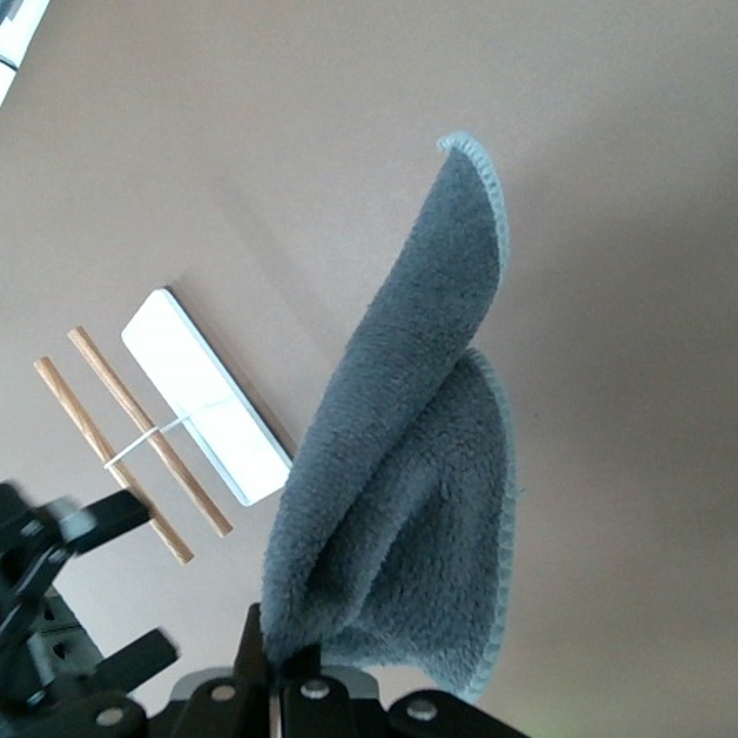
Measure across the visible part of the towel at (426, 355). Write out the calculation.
Physical size ≈ 12.1 cm
Edge pixels: (371, 664), (467, 134)
Size in pixels = √((467 − 371)² + (664 − 134)²) = 539 px
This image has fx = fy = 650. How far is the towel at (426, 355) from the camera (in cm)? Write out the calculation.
Distance = focal length × physical size / size in pixels = 650 × 12.1 / 539 = 14.6 cm
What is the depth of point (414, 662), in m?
0.148
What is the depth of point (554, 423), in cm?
47.2
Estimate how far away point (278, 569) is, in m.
0.132
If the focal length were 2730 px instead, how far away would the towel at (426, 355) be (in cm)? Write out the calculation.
Distance = focal length × physical size / size in pixels = 2730 × 12.1 / 539 = 61.3 cm
